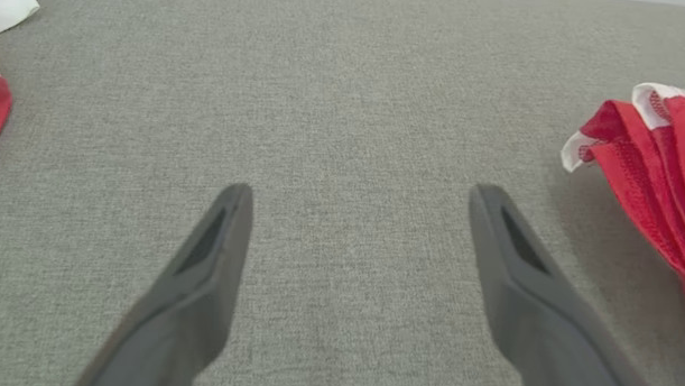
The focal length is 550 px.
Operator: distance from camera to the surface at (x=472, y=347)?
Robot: Approx. 216 mm.
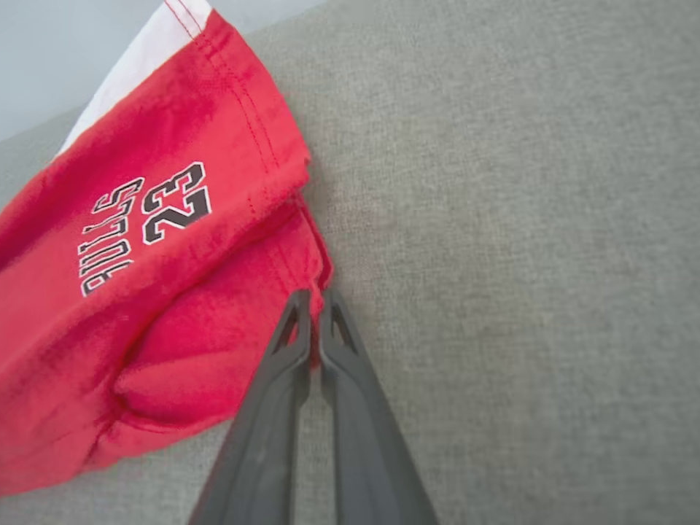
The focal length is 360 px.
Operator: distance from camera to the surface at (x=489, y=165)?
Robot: Approx. 120 mm.
